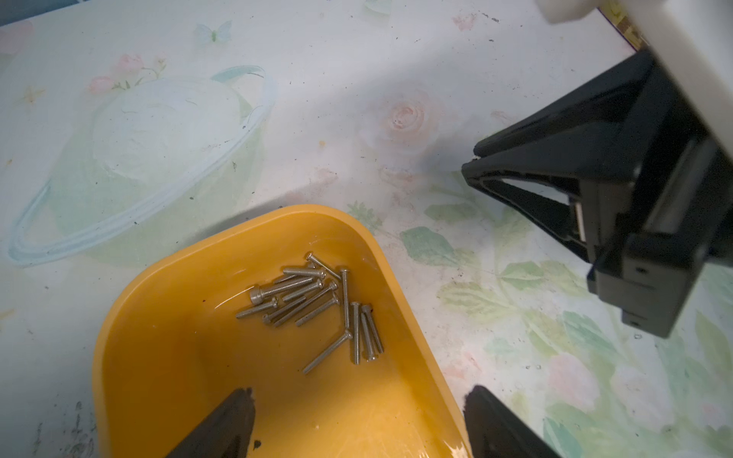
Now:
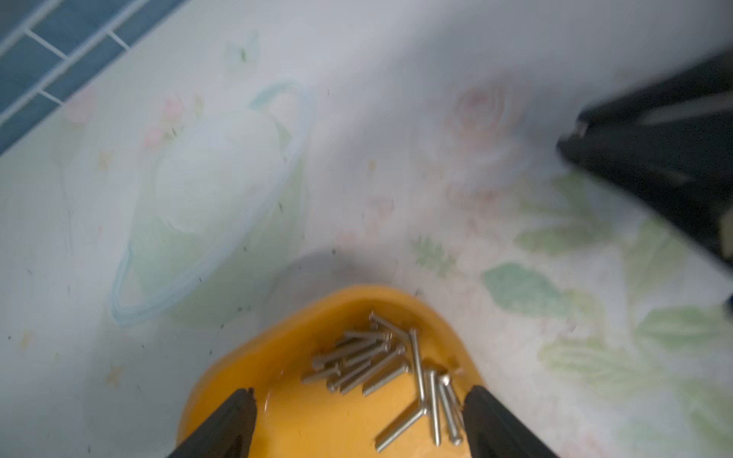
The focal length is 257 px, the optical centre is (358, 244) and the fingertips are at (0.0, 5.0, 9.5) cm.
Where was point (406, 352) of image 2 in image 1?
[336, 288]
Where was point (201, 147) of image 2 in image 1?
[156, 103]
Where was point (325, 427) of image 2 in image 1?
[255, 357]
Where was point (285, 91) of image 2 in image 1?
[252, 73]
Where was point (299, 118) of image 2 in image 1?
[262, 97]
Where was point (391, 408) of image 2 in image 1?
[319, 338]
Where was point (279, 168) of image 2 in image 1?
[237, 133]
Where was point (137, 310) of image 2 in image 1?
[46, 249]
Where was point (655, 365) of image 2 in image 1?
[510, 300]
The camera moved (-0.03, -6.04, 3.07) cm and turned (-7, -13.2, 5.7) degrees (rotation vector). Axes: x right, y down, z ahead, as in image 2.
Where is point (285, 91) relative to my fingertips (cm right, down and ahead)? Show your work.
Match in image 1: (252, 73)
Lens distortion: small, but non-square pixels can throw off triangulation
Depth by eye: about 24.2 cm
Right of the camera: about -6.9 cm
Down from the camera: about -13.5 cm
Offset = (right, down, depth) - fingertips = (-6.9, -13.5, 24.2) - (0.0, 5.0, 9.5) = (-6.9, -18.5, 14.7) cm
If I closed now, would that point be between the fingertips? no
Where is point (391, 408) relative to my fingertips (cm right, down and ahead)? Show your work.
Match in image 1: (319, 338)
Lens distortion: small
Corrected for the turn = (319, 338) rotated by (7, 13.2, -5.7) degrees = (386, 304)
Parallax in y = 304 - 408 = -104 px
Pixels from centre = 304 - 244 = 60 px
Depth = (focal length * move down - pixels from centre * move ahead) / parallax = (257 * (-6.04) - 60 * 3.07) / (-104) = (-1552.28 - 184.2) / (-104) = -1736.48 / (-104) = 16.7 cm
Right of the camera: about 2.1 cm
Down from the camera: about 10.0 cm
Offset = (right, down, depth) - fingertips = (2.1, 10.0, 16.7) - (0.0, 5.0, 9.5) = (2.1, 5.0, 7.2) cm
If I closed now, would that point be between the fingertips? no
